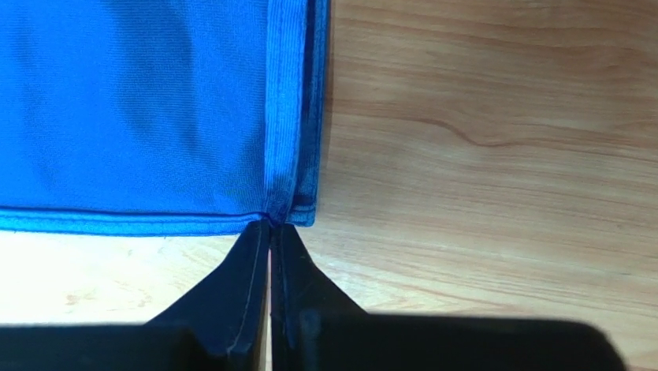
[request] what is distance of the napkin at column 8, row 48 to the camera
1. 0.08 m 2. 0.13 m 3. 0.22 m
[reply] 2
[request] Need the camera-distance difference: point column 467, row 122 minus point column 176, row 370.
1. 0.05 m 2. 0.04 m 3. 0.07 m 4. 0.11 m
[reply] 4
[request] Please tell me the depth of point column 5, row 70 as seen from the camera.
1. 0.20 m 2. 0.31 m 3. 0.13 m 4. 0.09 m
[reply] 3
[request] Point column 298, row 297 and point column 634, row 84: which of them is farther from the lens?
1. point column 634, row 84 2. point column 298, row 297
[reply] 1
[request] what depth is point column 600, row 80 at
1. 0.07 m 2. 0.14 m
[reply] 2
